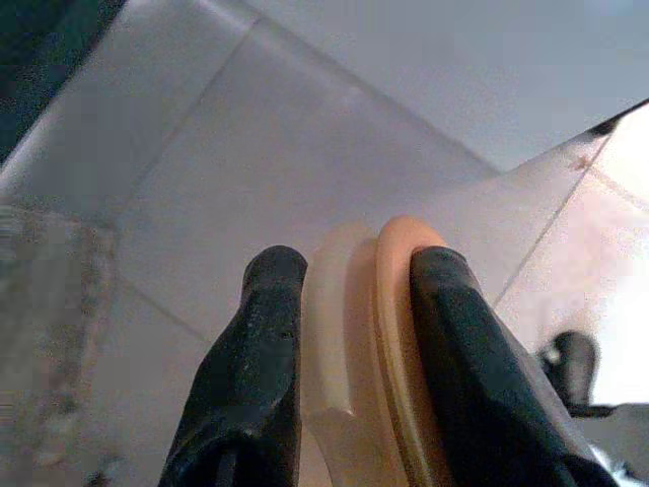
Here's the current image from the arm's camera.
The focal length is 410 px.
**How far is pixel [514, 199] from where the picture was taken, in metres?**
Approximately 0.643 m.

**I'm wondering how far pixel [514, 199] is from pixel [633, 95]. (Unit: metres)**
Straight line: 0.293 m.

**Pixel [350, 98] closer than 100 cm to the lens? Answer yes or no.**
Yes.

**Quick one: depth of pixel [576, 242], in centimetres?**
The depth is 63.7 cm.

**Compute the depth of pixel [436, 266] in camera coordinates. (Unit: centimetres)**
7.8 cm or so.

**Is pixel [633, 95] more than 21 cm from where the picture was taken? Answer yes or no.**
Yes.

